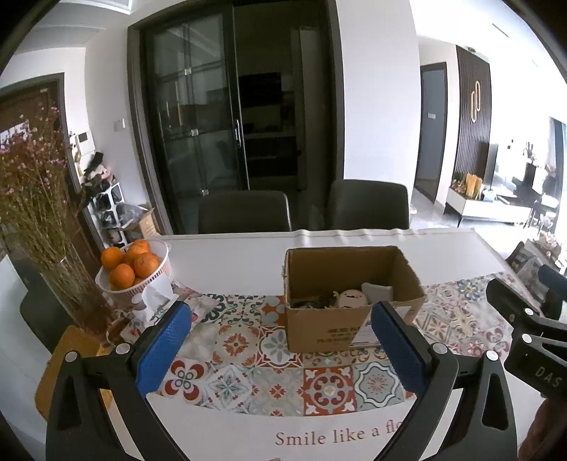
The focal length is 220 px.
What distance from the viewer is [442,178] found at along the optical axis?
7.599 ft

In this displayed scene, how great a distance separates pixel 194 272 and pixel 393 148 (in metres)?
1.503

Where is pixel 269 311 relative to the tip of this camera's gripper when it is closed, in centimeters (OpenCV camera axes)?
(-2.8, 12.8, 35.9)

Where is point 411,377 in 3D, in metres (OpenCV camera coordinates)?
(0.051, 0.053, 0.062)

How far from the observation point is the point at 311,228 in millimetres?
1982

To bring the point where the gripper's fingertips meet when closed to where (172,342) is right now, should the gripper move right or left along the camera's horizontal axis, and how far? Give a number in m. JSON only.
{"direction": "left", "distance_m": 0.050}

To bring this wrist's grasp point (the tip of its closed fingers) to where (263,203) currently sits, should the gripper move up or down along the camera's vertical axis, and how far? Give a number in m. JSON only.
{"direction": "up", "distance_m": 0.175}

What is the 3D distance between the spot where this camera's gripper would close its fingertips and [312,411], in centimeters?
30.7

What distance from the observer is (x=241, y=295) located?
0.535 metres

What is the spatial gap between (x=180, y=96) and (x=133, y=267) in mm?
1430

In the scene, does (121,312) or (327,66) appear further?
(327,66)

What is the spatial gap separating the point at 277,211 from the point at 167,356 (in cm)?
73.8

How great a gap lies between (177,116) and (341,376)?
1810mm

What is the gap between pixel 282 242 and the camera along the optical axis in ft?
2.385

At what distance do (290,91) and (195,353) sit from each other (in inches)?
66.87

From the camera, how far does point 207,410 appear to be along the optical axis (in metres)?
0.289

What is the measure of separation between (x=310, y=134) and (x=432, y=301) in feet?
4.798

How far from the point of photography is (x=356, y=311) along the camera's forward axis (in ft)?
0.993

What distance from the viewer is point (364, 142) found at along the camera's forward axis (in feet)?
4.351

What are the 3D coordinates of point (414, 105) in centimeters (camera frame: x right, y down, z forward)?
(96.1, -97.5, 112.1)

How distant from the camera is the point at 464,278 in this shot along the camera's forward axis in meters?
0.495

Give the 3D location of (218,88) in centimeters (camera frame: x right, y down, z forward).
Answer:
(-44.8, -109.0, 123.3)

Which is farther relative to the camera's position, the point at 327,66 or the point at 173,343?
the point at 327,66

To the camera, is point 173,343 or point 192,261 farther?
point 192,261

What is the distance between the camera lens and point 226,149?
1.498 meters

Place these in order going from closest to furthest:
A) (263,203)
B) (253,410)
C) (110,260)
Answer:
(253,410) < (110,260) < (263,203)

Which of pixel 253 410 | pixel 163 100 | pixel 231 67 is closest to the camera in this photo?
pixel 253 410
